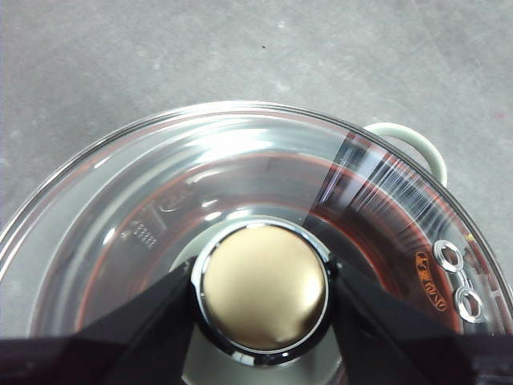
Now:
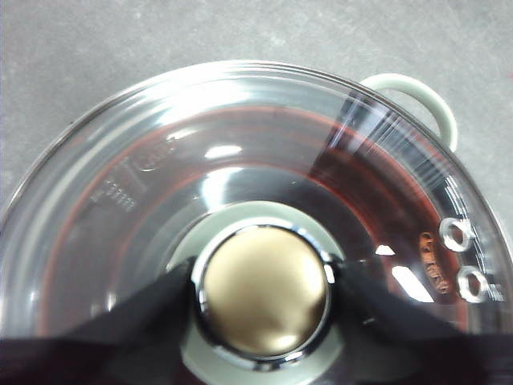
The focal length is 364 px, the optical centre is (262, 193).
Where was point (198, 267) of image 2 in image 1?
moved
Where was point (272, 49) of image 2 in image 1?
[278, 95]
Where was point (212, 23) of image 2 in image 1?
[223, 72]
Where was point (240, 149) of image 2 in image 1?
[251, 189]
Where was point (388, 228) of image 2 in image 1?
[386, 255]
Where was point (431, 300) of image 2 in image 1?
hidden
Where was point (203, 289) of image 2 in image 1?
moved
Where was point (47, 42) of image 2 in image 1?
[74, 90]
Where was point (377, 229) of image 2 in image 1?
[375, 257]
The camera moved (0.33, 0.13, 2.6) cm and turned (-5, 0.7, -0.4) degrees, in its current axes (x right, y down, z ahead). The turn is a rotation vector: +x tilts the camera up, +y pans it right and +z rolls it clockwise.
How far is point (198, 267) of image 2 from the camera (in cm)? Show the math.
Match in image 1: it moved, so can't triangulate
Depth ~ 11.4 cm
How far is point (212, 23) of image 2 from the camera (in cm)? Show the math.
Match in image 1: (223, 72)
Lens distortion: small
Corrected for the turn = (223, 72) rotated by (5, -0.7, 0.4) degrees = (218, 35)
Shift in y = 35 - 23 = 12 px
Pixels from centre = 35 - 193 = -158 px
Depth = (focal length * move down - pixels from centre * move ahead) / shift = (364 * 0.13 - (-158) * 2.6) / 12 = (47.32 - (-410.8)) / 12 = 458.12 / 12 = 38.2 cm
